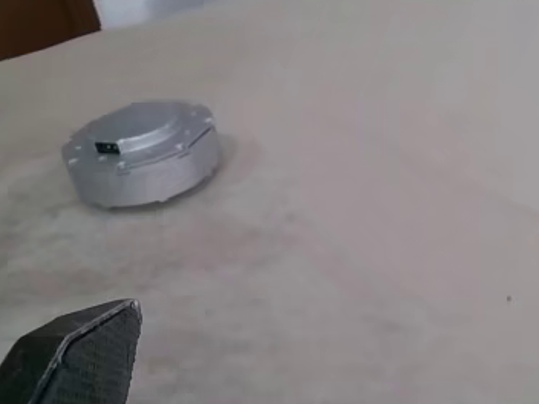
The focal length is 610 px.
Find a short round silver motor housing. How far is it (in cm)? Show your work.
Location: (141, 179)
Opposite edges: (72, 183), (215, 125)
Span in pixels = √((215 - 72)² + (183 - 125)²) = 154 px
Real span ≈ 9.1 cm
Depth = focal length · real span / span in pixels = 610 · 9.1 / 154 = 36.0 cm
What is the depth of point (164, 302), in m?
0.286
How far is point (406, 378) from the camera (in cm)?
22.4
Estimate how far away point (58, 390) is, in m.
0.071
